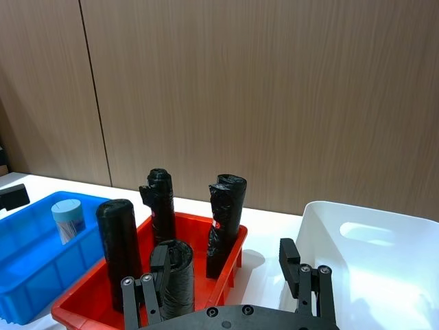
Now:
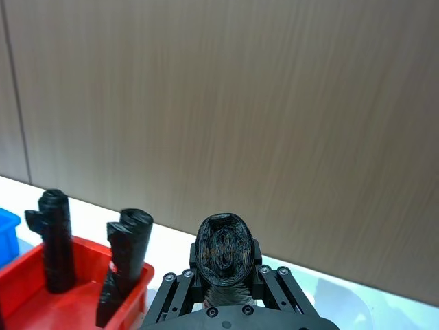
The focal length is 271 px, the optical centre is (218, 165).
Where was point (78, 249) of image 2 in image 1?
[179, 221]
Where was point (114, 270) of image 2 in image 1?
[218, 226]
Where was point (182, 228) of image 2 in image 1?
[253, 205]
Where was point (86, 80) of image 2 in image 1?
[157, 86]
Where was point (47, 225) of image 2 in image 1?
[157, 196]
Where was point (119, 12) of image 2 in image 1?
[183, 25]
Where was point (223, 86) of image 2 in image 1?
[279, 70]
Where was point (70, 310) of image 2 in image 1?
hidden
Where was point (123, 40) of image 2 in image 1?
[187, 47]
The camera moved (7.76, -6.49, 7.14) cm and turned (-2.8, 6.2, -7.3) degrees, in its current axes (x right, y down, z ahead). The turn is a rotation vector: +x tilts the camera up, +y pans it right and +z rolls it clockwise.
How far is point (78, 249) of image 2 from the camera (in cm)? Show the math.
Match in image 1: (179, 221)
Lens distortion: small
Corrected for the turn = (179, 221) rotated by (2.8, -6.2, 7.3) degrees = (143, 201)
Parallax in x = 143 - 78 = 65 px
Pixels from centre = 143 - 218 = -75 px
Depth = (focal length * move right - pixels from centre * move ahead) / parallax = (271 * 7.76 - (-75) * 7.14) / 65 = (2102.96 - (-535.5)) / 65 = 2638.46 / 65 = 40.6 cm
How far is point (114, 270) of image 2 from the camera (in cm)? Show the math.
Match in image 1: (218, 226)
Lens distortion: small
Corrected for the turn = (218, 226) rotated by (2.8, -6.2, 7.3) degrees = (182, 210)
Parallax in x = 182 - 114 = 68 px
Pixels from centre = 182 - 218 = -36 px
Depth = (focal length * move right - pixels from centre * move ahead) / parallax = (271 * 7.76 - (-36) * 7.14) / 68 = (2102.96 - (-257.04)) / 68 = 2360 / 68 = 34.7 cm
